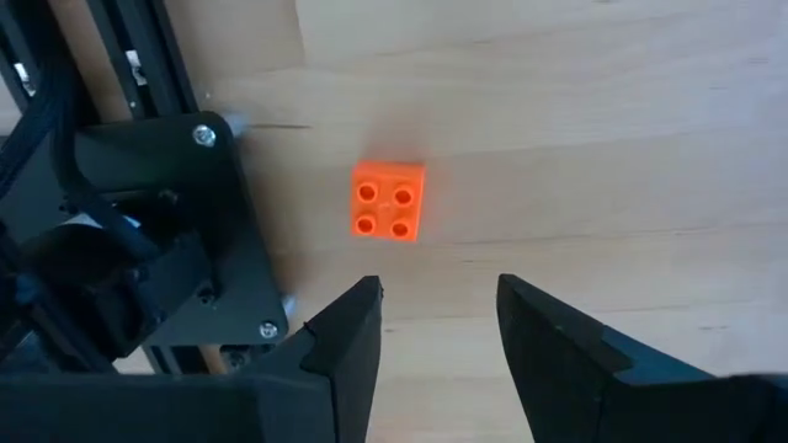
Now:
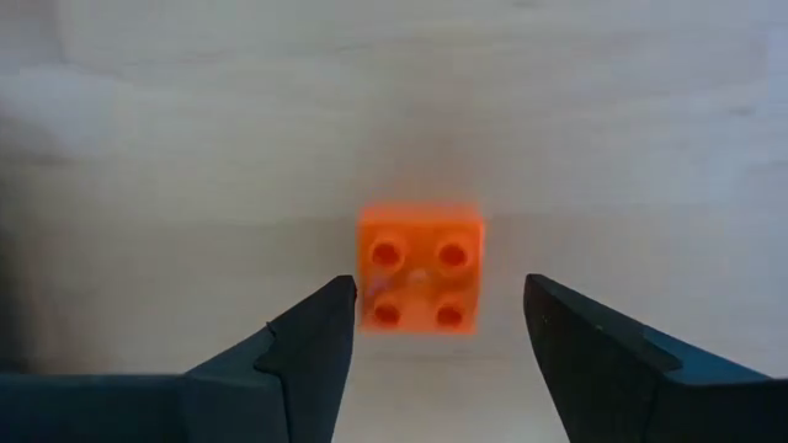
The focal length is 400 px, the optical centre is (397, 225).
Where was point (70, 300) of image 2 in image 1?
[296, 219]
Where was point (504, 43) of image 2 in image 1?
[584, 29]
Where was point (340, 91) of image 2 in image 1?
[473, 70]
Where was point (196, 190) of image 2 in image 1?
[378, 142]
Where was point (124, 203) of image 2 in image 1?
[332, 154]
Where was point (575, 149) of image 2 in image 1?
[632, 95]
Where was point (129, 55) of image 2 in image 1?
[338, 59]
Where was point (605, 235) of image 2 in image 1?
[652, 152]
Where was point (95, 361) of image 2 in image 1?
[310, 257]
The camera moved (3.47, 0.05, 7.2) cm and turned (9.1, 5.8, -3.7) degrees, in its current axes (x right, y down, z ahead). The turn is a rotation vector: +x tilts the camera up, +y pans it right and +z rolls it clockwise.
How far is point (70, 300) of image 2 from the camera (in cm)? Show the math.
Same point in image 1: (296, 219)
Lens distortion: small
With the camera's turn undone = (296, 219) rotated by (-9.1, -5.8, 3.7) degrees = (249, 276)
Shift in x = 249 - 70 = 179 px
Pixels from centre = 249 - 397 = -148 px
Depth = (focal length × move right - pixels from centre × move ahead) / shift = (400 × 3.47 - (-148) × 7.2) / 179 = (1388 - (-1065.6)) / 179 = 2453.6 / 179 = 13.7 cm
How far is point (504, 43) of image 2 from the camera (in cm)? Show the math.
Same point in image 1: (584, 29)
Lens distortion: small
With the camera's turn undone = (584, 29) rotated by (-9.1, -5.8, 3.7) degrees = (537, 118)
Shift in y = 118 - 43 = 75 px
Pixels from centre = 118 - 225 = -107 px
Depth = (focal length × move down - pixels from centre × move ahead) / shift = (400 × 0.05 - (-107) × 7.2) / 75 = (20 - (-770.4)) / 75 = 790.4 / 75 = 10.5 cm
